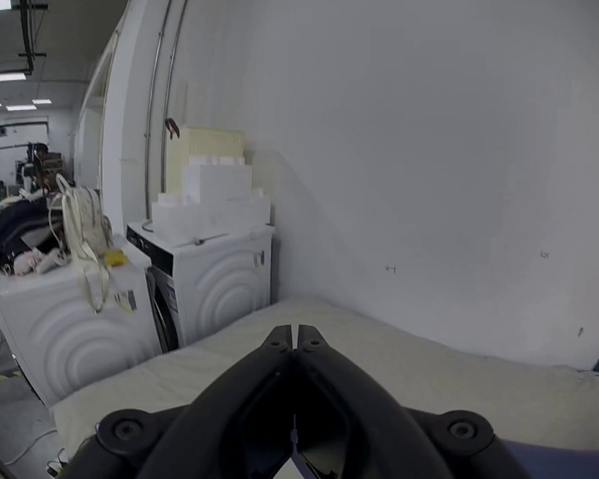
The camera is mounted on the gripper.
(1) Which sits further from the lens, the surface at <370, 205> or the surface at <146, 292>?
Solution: the surface at <370, 205>
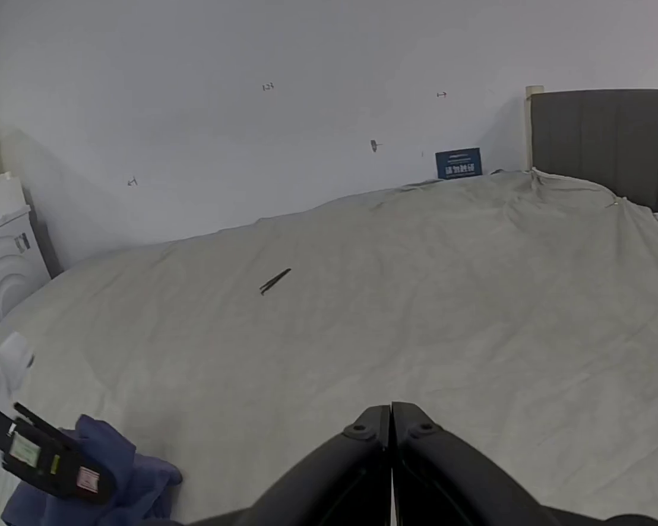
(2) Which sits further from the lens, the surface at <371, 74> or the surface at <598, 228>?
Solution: the surface at <371, 74>
